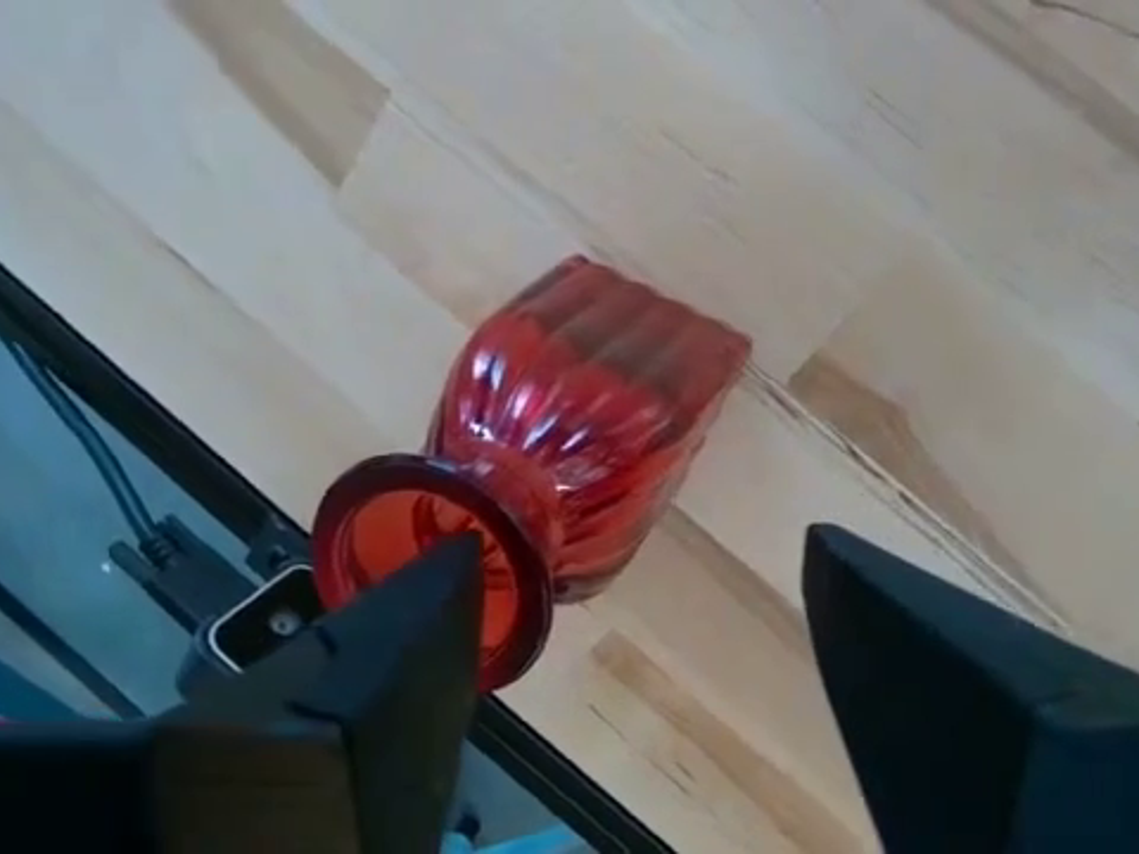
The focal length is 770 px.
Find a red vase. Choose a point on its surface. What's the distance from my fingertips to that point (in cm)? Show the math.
Where the fingertips would meet: pixel (649, 558), depth ≈ 10.9 cm
Red vase: pixel (594, 371), depth ≈ 13.7 cm
Ahead = object depth − fingertip depth = 13.7 − 10.9 = 2.8 cm
Right of the fingertips ≈ -0.7 cm
Down from the fingertips ≈ -2.8 cm
Total distance = √(ahead² + right² + down²) = √(2.8² + (-0.7)² + (-2.8)²) = 4.0 cm
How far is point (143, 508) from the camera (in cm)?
25.2
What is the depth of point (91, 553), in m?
1.584
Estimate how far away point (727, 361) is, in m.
0.177
